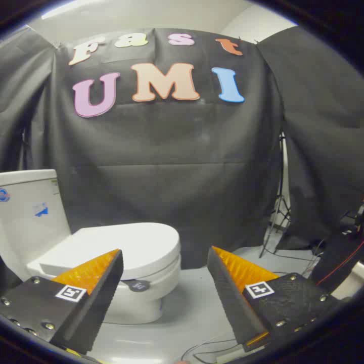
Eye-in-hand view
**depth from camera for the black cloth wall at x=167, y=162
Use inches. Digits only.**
32.6

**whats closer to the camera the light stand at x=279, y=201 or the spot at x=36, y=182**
spot at x=36, y=182

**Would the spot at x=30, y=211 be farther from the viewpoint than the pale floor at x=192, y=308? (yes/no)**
No.

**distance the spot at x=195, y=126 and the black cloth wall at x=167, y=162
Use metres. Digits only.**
0.261

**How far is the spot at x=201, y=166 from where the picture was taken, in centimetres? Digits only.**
83.5

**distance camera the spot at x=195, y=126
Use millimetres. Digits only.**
825

